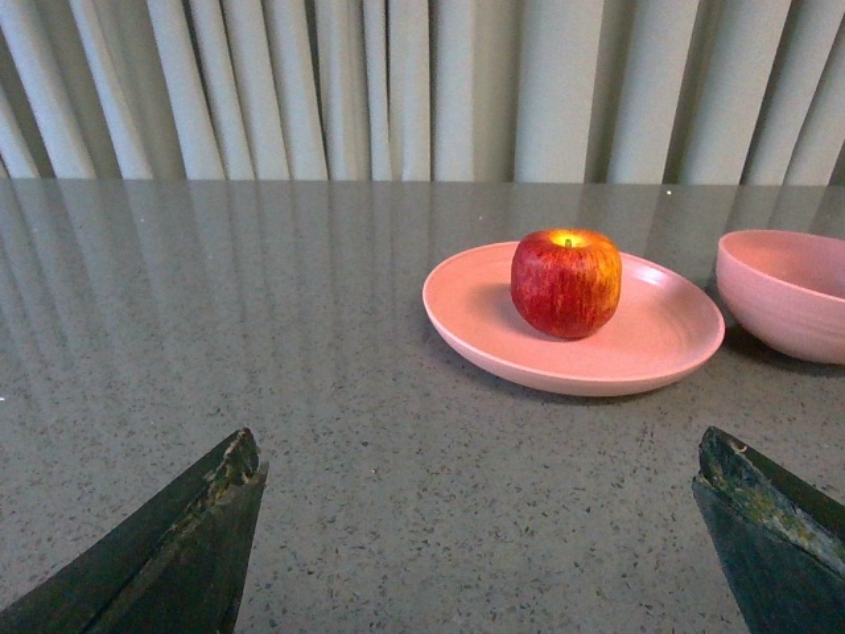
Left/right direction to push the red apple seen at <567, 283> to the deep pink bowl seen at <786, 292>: right.
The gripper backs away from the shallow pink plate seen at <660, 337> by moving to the left.
